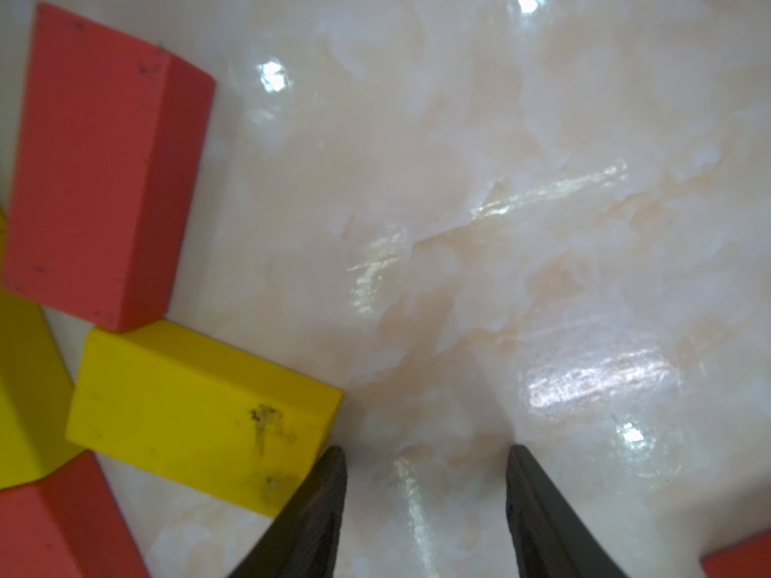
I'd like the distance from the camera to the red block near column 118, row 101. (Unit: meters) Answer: Approximately 0.073 m.
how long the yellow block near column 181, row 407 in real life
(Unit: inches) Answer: It's 2.4 in long.
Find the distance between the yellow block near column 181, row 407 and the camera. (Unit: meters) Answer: It's 0.084 m away.
